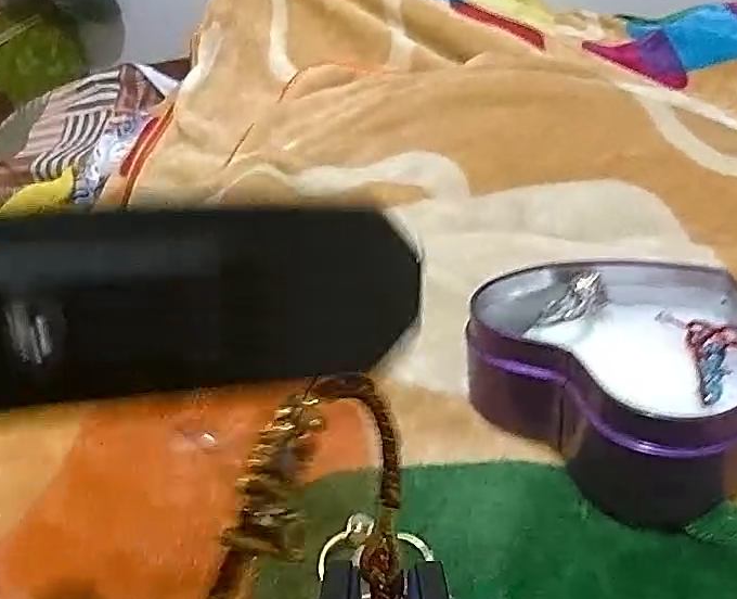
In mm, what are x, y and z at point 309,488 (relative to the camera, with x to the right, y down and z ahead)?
(-18, 57, 198)

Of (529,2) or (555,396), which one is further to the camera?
(529,2)

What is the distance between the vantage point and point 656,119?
13.75 inches

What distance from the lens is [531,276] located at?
235 mm

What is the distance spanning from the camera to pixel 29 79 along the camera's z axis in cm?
155.3

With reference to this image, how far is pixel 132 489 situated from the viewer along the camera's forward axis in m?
0.18

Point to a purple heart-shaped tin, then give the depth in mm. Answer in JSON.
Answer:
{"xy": [620, 395], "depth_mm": 164}

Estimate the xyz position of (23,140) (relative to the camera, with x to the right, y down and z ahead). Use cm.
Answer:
(-63.2, -31.8, 110.8)

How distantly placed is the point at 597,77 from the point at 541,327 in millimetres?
240

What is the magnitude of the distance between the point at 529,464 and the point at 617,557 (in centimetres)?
4.3

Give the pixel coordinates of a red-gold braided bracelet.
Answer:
(273, 492)

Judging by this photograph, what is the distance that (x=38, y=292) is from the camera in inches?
1.76

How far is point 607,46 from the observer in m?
0.74

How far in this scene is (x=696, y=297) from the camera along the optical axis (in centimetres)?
21.6

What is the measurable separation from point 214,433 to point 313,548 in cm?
5.7

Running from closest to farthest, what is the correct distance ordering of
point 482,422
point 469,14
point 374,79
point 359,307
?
point 359,307 < point 482,422 < point 374,79 < point 469,14

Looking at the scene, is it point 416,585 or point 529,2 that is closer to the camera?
point 416,585

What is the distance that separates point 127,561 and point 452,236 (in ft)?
0.69

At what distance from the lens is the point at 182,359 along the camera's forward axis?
54 mm
